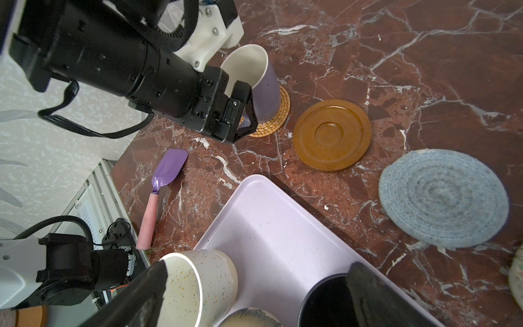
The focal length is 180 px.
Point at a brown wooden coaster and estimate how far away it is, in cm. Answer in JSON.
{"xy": [332, 135], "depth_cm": 27.8}
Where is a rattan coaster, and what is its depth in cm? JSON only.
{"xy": [278, 113], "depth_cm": 32.8}
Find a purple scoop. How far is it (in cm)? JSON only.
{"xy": [169, 167], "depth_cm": 38.6}
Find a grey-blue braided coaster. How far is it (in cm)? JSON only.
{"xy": [443, 198], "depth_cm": 20.7}
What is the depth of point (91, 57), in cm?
12.5
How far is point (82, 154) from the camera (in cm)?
50.6
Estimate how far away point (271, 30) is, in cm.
40.6
